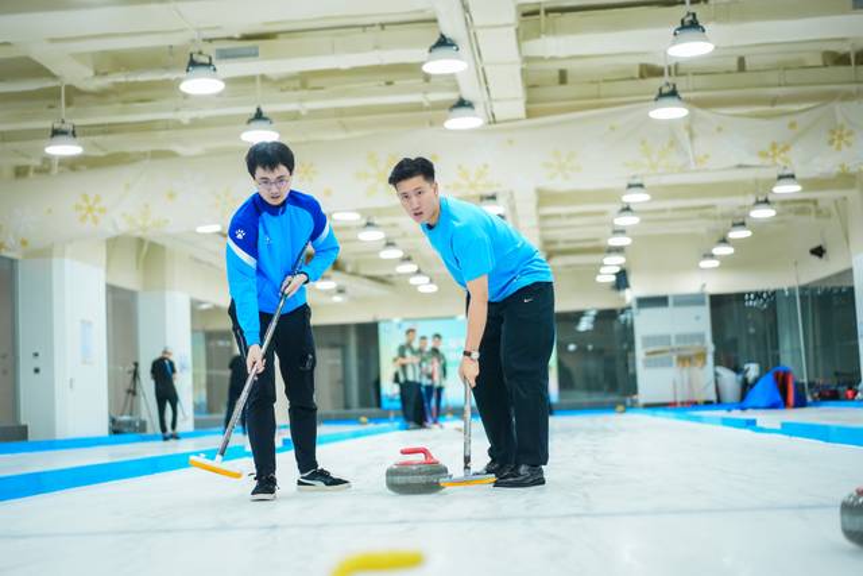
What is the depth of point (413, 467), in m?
3.385
